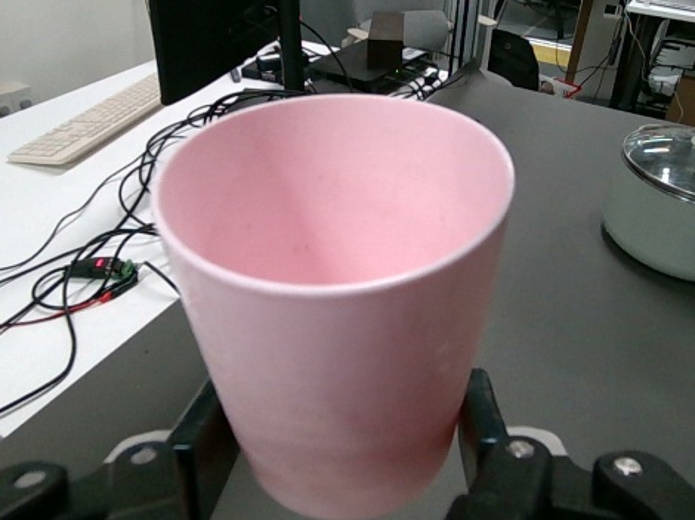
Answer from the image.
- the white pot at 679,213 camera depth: 0.736 m
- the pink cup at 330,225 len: 0.092 m
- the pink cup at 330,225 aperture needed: 0.055 m
